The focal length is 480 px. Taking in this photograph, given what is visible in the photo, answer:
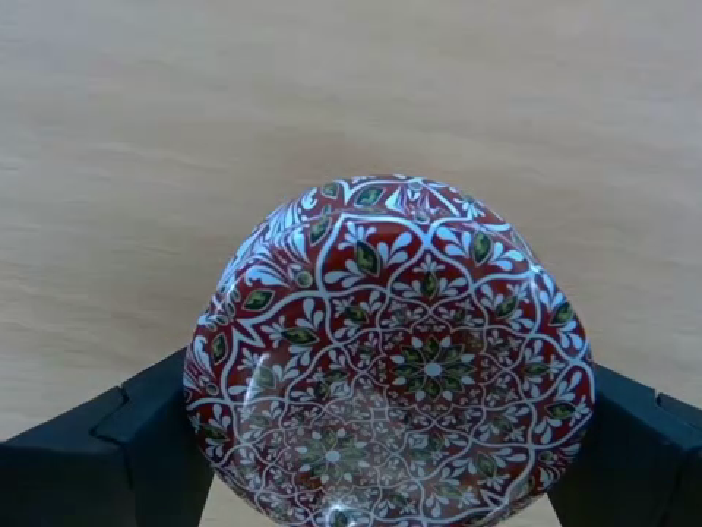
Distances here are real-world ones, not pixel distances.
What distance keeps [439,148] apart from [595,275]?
48 mm

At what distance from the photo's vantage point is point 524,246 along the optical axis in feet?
0.238

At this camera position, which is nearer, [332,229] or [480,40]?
[332,229]

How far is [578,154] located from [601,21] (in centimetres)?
2.8

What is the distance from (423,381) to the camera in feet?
0.234

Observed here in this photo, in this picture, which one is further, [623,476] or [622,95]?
[622,95]

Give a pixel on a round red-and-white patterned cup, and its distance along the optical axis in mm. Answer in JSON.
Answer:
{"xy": [391, 352], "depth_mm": 70}

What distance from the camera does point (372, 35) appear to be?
4.08 inches

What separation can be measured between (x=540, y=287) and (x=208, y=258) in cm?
7.3

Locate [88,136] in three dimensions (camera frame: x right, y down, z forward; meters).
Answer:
(-0.060, -0.029, 0.104)

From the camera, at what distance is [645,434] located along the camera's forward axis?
65 mm

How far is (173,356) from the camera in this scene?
0.281 ft

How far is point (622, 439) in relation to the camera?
70 millimetres

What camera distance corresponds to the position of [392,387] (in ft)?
0.235

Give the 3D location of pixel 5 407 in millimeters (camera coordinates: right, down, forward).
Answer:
(-88, 37, 114)

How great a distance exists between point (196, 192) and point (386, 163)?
0.145 ft

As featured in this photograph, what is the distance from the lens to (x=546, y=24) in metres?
0.105
